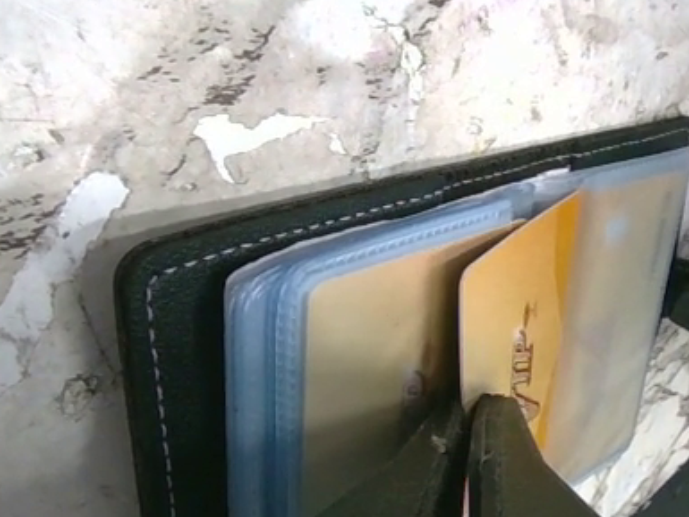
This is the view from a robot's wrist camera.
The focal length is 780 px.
The camera's distance to pixel x=108, y=179 comes out to 101mm.
Pixel x=648, y=90 and pixel x=269, y=258 are 113mm apart.
Out of pixel x=582, y=267 and pixel x=269, y=258, the one further from the camera is pixel x=582, y=267.
The additional distance from the camera to pixel x=648, y=90, beyond pixel x=281, y=72, is 65mm.
From the viewpoint of this photo, pixel x=6, y=0 is 89mm away.
From the lens, pixel x=133, y=303 is about 102mm away.
The distance from pixel x=133, y=303 to pixel x=108, y=179 is 15mm.
